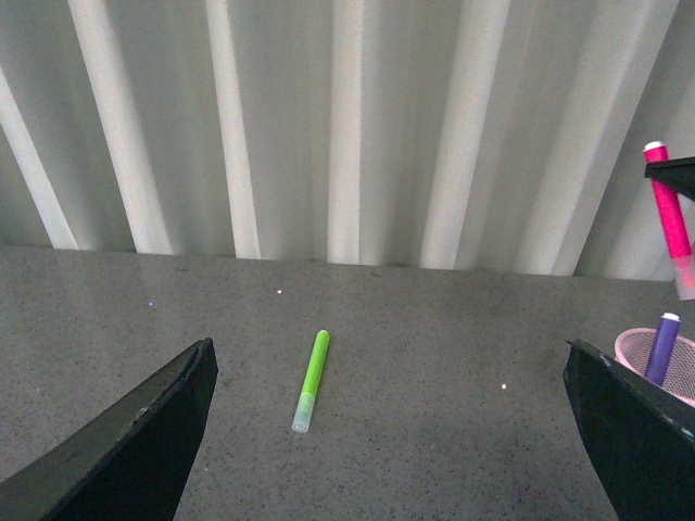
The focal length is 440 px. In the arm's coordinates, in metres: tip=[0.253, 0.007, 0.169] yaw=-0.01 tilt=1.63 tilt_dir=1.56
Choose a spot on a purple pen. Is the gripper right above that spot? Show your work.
Purple pen: at (667, 331)
Spot straight below the gripper: below the image
Gap right in the image ≈ 0.291 m
Gap up in the image ≈ 0.247 m
Image right, in the arm's axes = (cos(yaw), sin(yaw)) = (cos(-0.01), sin(-0.01)) = (1.000, -0.010)
Image up, in the arm's axes = (-sin(yaw), cos(yaw)) = (0.010, 1.000)
Move = gap right × image right + gap up × image up = 0.291 × (1.000, -0.010) + 0.247 × (0.010, 1.000) = (0.293, 0.244) m
Target = tip + move = (0.253, 0.007) + (0.293, 0.244) = (0.546, 0.251) m
Length of the move = √(0.293² + 0.244²) = 0.381 m
Lined up (within 0.02 m)? 0.381 ≥ 0.02, so no
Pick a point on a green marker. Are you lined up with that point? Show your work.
Green marker: at (302, 417)
Spot straight below the gripper: below the image
Gap right in the image ≈ -0.046 m
Gap up in the image ≈ 0.230 m
Image right, in the arm's axes = (cos(yaw), sin(yaw)) = (cos(-0.01), sin(-0.01)) = (1.000, -0.010)
Image up, in the arm's axes = (-sin(yaw), cos(yaw)) = (0.010, 1.000)
Move = gap right × image right + gap up × image up = -0.046 × (1.000, -0.010) + 0.230 × (0.010, 1.000) = (-0.044, 0.230) m
Target = tip + move = (0.253, 0.007) + (-0.044, 0.230) = (0.209, 0.237) m
Length of the move = √((-0.044)² + 0.230²) = 0.234 m
Lined up (within 0.02 m)? 0.234 ≥ 0.02, so no
